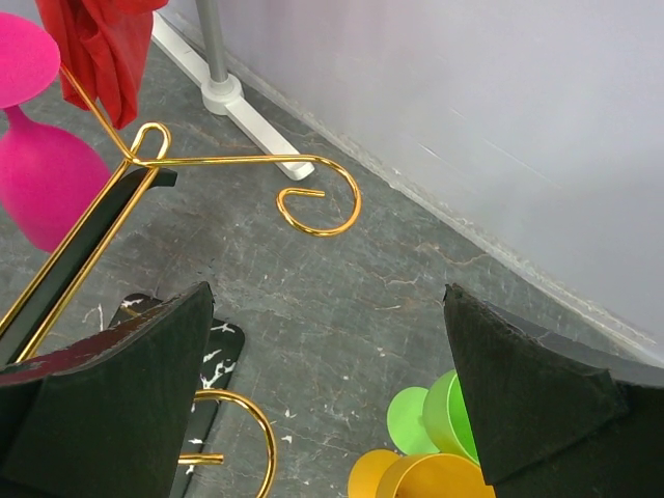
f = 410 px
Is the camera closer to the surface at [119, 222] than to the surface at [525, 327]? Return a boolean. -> False
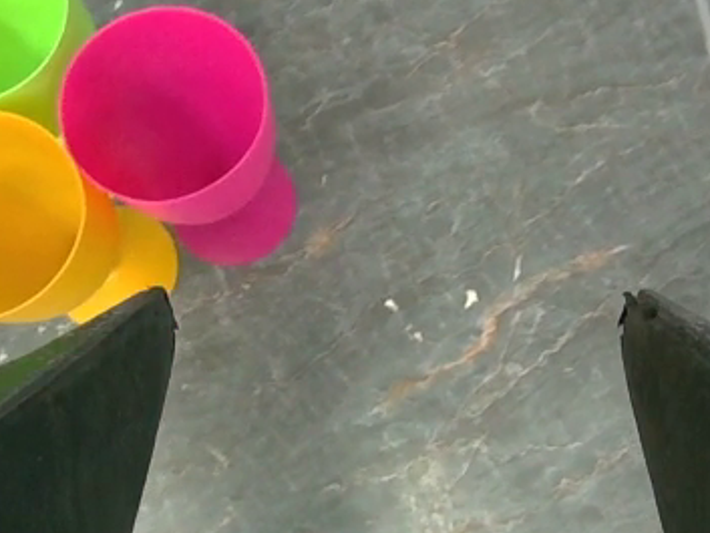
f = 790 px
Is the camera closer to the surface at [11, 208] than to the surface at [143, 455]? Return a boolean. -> False
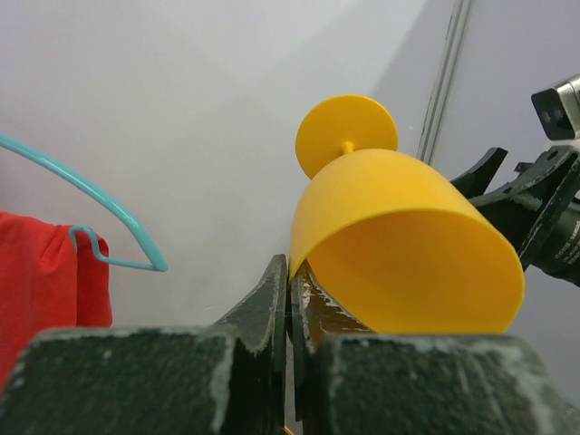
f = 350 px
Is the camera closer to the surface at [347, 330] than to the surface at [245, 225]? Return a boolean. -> True
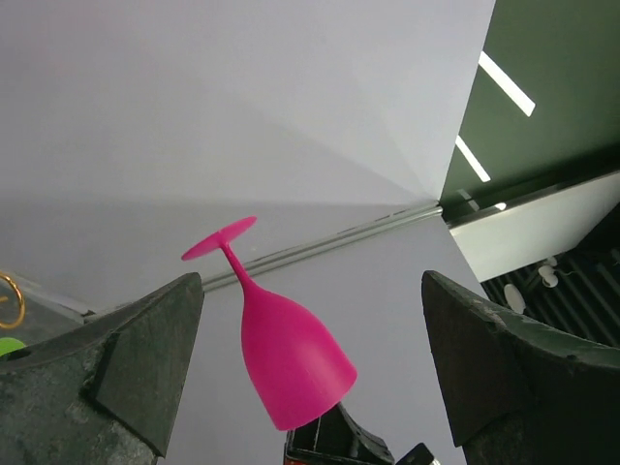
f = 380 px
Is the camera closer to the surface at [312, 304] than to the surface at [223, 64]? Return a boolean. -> False
